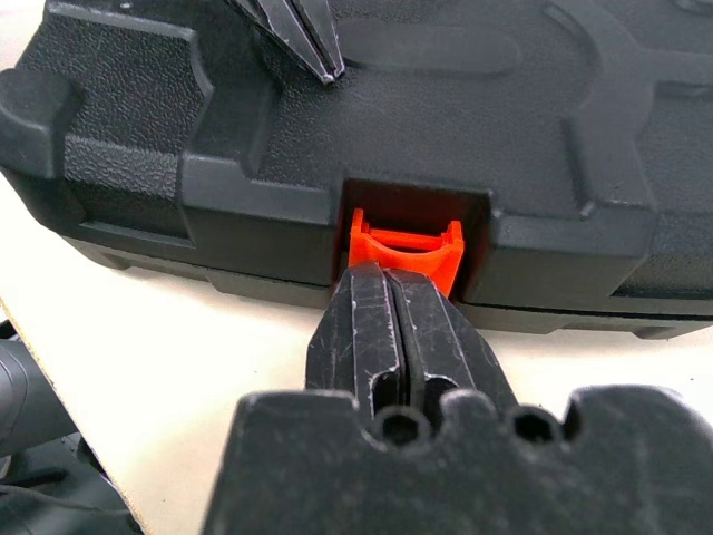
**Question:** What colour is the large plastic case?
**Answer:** Black

**Question:** How far does the point at x=607, y=28 lie from the point of view of this shot?
**Answer:** 133 millimetres.

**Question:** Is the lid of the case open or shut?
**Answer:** The lid of the case is shut.

**Question:** Estimate the camera's range to the latch near x=402, y=244.
**Answer:** 100 millimetres.

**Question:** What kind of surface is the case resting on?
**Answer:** It is resting on a pale, cream-coloured flat surface, like a tabletop.

**Question:** Is the separation between the point at x=41, y=69 and the camera under 200 millimetres? (yes/no)
**Answer:** Yes.

